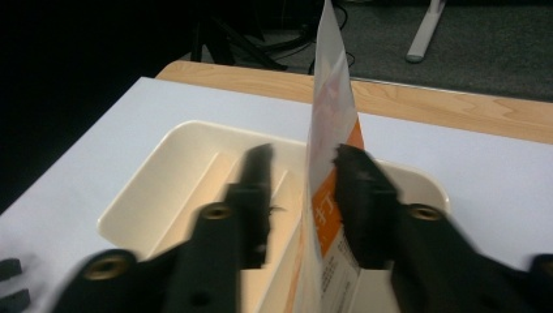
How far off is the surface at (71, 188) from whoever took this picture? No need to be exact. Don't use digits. Forty centimetres
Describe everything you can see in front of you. A thin white and orange packet stands upright between two black gripper fingers, over a cream-coloured tray. The tray sits on a white tabletop with a wood-coloured edge. Beyond the table there is a dark grey floor with some black legs or cables and a pale furniture leg.
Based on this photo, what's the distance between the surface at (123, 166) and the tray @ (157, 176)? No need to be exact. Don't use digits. Seventeen centimetres
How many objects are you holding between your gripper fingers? There is one object between the fingers.
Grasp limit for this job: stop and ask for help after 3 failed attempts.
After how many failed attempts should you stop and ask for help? 3 failed attempts
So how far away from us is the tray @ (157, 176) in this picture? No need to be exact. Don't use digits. Twenty-six centimetres
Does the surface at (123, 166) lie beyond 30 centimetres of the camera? Yes
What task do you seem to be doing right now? Moving a packet into or out of a tray
